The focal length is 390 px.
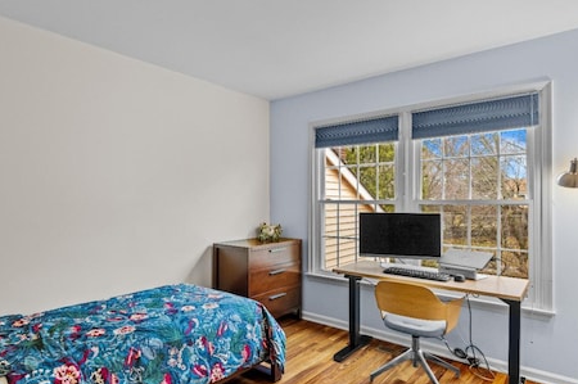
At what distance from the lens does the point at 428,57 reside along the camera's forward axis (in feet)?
11.0

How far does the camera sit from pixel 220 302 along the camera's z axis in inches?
107

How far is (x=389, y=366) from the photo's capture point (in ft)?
9.40

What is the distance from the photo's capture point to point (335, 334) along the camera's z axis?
3.77 m

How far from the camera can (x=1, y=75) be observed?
7.74 ft

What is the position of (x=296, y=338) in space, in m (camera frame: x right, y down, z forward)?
(0.05, 1.39, 3.63)

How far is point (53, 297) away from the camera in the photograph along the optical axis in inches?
101

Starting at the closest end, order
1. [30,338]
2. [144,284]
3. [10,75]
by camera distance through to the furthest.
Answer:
[30,338]
[10,75]
[144,284]

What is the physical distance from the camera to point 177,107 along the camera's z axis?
3.52m

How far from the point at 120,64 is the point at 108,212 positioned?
1212 mm

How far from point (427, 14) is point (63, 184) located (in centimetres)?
274

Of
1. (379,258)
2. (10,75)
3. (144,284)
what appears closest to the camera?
(10,75)

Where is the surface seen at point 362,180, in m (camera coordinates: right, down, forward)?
(0.73, -0.11, 4.00)

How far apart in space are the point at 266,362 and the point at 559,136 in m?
2.63

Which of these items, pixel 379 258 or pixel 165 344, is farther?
pixel 379 258

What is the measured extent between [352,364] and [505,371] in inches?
44.4

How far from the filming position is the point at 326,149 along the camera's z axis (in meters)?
4.23

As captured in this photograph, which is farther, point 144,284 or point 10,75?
point 144,284

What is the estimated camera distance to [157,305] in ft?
8.51

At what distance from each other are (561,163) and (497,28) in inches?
41.1

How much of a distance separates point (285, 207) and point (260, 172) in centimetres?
50

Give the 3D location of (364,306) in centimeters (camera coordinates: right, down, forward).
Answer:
(70, 110, 376)
